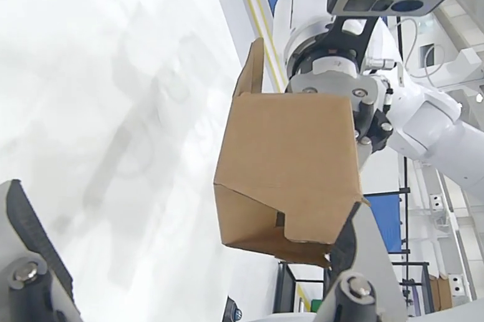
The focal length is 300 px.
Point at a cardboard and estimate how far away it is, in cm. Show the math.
Pixel: (287, 180)
Edge pixels: (223, 138), (358, 170)
Apparent size = √((358 - 223)² + (170 - 138)²) = 139 px
Real size ≈ 7.7 cm
Depth = focal length · real size / apparent size = 300 · 7.7 / 139 = 16.6 cm
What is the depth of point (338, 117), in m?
0.181
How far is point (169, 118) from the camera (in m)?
0.383
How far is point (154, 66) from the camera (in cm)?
36.5
